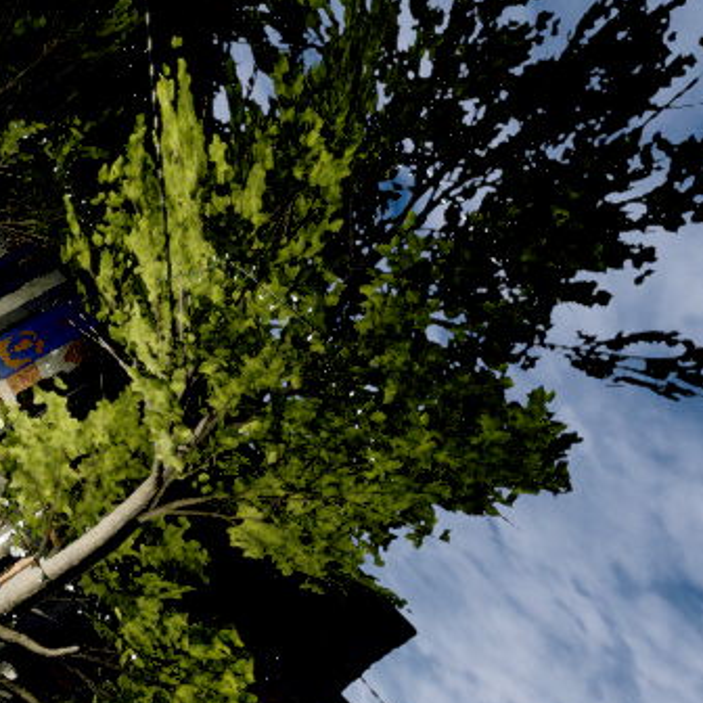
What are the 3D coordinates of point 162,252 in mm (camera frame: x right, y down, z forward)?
(-1835, -928, 6403)

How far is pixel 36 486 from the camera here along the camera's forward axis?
5.61 m

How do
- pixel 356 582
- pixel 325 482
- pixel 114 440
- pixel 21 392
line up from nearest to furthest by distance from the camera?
1. pixel 325 482
2. pixel 356 582
3. pixel 114 440
4. pixel 21 392

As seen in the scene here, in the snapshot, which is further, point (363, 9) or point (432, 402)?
point (363, 9)

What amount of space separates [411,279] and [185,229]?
1.94 metres

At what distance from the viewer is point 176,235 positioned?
5746 millimetres

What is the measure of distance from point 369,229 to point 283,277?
3569 millimetres

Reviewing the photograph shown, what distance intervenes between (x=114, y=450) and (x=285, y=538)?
2.18 m

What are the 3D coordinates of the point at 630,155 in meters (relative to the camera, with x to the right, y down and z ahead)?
(2.02, -1.40, 5.72)

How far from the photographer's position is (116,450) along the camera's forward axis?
644 centimetres

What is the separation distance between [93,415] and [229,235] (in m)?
2.91

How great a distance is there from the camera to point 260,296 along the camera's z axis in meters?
4.51

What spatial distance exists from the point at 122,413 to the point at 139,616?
2845 mm

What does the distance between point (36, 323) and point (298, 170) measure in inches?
315

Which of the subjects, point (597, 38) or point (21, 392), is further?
point (21, 392)

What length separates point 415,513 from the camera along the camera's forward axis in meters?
5.73

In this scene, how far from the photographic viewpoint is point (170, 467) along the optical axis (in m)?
5.54

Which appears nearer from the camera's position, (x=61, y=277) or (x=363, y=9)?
(x=363, y=9)

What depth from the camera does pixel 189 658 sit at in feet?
13.7

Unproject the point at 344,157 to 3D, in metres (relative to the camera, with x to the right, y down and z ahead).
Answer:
(-0.09, -1.23, 4.68)

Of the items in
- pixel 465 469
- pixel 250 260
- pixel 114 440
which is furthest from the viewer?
pixel 114 440

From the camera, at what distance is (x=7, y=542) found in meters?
16.1

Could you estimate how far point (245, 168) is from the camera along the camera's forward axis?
4.67m
